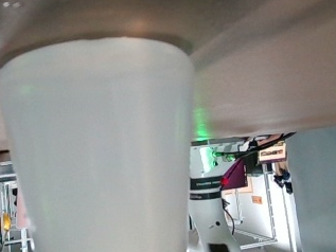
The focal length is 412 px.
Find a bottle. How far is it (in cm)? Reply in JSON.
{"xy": [99, 167], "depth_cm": 13.2}
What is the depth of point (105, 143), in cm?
13.0
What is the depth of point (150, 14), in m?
0.106
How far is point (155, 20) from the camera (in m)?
0.112
